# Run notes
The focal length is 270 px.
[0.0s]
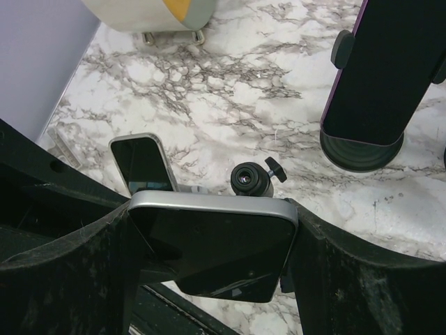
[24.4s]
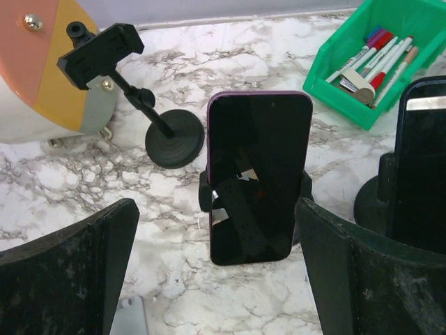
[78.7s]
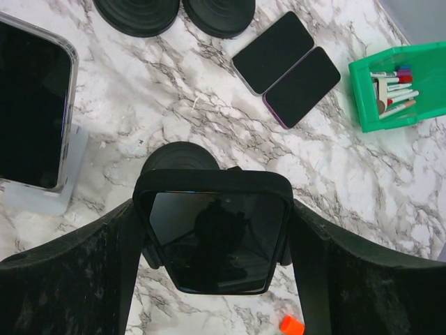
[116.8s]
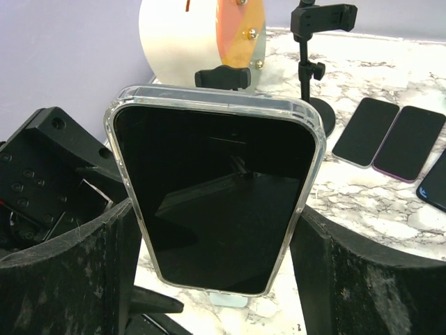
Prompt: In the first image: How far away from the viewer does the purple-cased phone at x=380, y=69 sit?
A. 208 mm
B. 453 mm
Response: A

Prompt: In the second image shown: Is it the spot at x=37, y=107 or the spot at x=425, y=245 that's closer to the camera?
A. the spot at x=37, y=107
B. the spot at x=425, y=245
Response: B

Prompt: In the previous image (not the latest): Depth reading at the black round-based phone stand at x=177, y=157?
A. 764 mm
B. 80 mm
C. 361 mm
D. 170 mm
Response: C

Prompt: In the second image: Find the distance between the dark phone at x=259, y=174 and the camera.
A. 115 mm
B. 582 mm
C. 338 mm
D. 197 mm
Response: D

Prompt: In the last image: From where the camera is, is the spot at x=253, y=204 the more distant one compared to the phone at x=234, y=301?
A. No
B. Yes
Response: A

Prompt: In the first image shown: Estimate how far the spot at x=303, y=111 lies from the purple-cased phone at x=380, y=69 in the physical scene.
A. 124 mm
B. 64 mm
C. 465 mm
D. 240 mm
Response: D

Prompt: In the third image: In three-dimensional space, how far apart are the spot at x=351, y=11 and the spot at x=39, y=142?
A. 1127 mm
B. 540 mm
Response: B

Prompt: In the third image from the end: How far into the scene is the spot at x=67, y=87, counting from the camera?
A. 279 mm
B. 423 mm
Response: B

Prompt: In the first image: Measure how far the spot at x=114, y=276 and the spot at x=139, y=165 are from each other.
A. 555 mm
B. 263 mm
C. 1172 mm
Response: B

